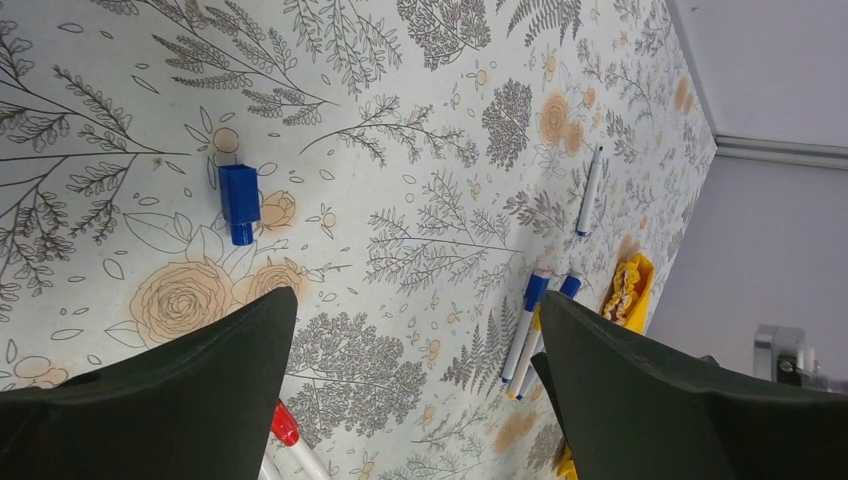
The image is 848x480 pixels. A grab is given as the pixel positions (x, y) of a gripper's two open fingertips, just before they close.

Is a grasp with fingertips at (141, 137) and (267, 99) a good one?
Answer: No

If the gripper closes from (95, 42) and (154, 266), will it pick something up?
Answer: No

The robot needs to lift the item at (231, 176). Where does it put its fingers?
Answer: [[192, 210], [273, 197]]

